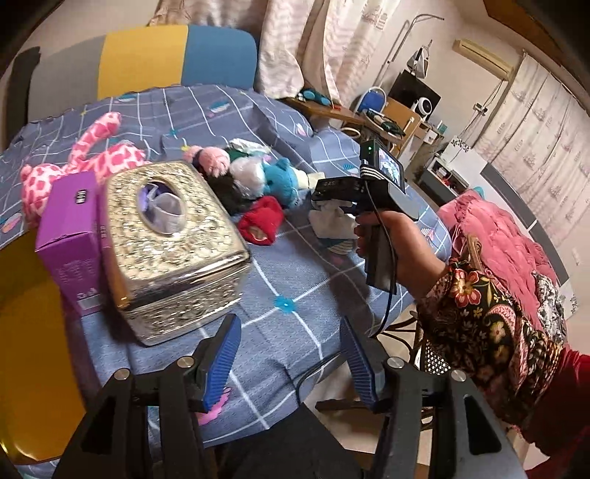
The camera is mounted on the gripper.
Q: The embossed silver tissue box — depth, in cm?
A: About 15.3 centimetres.
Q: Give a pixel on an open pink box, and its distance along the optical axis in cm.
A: No open pink box in view, so I can't say.
